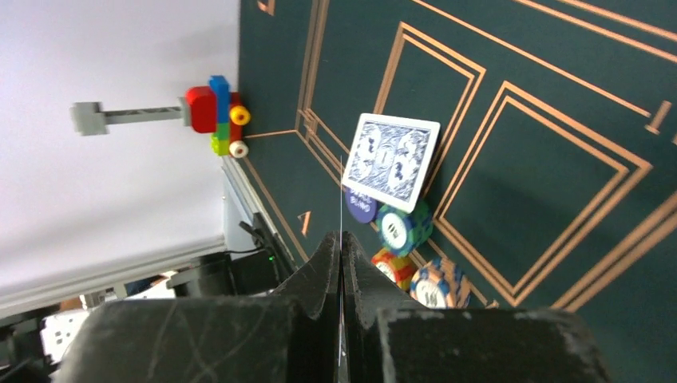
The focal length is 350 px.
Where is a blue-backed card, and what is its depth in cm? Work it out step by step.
Pixel: (393, 141)
Edge pixels: (377, 199), (401, 117)
Size in pixels = √((401 − 377)² + (199 − 117)²) = 85 px
Real size ≈ 6.4 cm
Distance = focal length × real size / size in pixels = 350 × 6.4 / 85 = 26.4 cm
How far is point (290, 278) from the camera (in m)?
0.094
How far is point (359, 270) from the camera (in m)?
0.098
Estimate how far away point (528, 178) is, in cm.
18.6
